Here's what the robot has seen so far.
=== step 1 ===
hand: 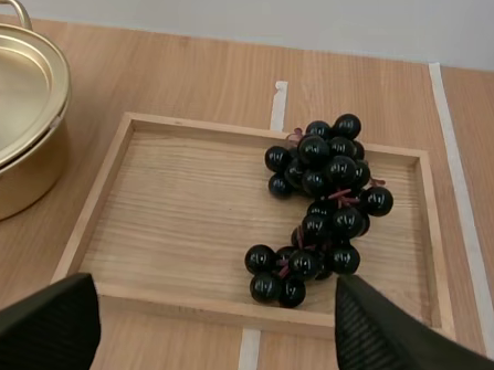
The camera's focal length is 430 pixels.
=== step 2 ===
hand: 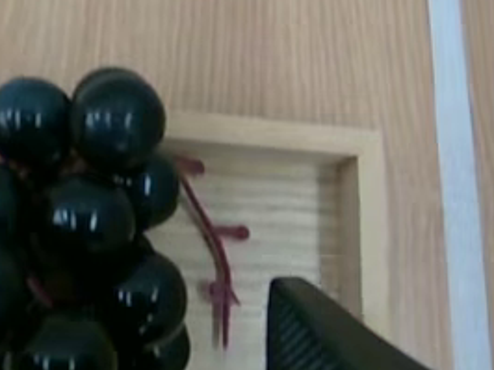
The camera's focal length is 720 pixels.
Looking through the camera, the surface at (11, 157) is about 15.7 centimetres away.
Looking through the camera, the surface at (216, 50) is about 22.4 centimetres away.
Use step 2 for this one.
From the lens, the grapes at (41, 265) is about 14.8 centimetres away.
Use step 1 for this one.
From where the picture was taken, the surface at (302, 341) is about 28.3 centimetres away.
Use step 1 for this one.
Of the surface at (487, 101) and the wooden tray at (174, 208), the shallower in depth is the wooden tray at (174, 208).
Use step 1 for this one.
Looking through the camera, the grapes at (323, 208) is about 29.7 centimetres away.
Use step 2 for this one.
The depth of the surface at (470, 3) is 25.0 centimetres.
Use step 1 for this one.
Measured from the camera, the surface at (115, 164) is 34.4 centimetres away.
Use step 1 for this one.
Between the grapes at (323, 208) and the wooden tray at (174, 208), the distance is 11.4 centimetres.
